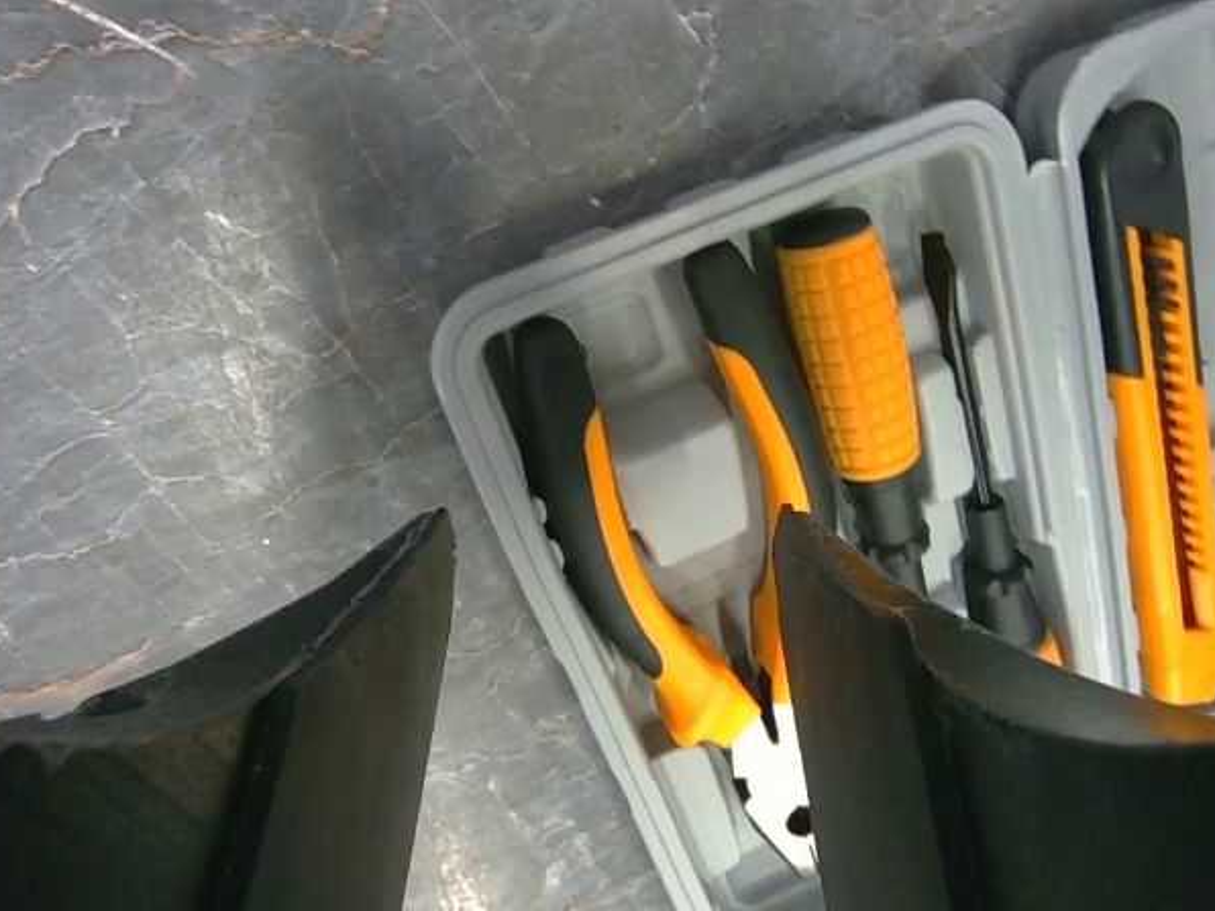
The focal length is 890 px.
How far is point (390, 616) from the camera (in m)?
0.105
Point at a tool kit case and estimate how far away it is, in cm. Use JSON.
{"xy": [963, 172], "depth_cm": 17.6}
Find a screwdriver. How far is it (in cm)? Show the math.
Position in the image: (842, 304)
Opposite edges: (819, 414), (912, 389)
Span in pixels = sqrt((912 - 819)**2 + (414 - 389)**2) = 96 px
Physical span ~ 1.9 cm
Distance = focal length * physical span / span in pixels = 890 * 1.9 / 96 = 17.6 cm
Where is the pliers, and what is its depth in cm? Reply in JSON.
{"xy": [728, 716], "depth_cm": 19.3}
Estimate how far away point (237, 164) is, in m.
0.159
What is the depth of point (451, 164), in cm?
16.8
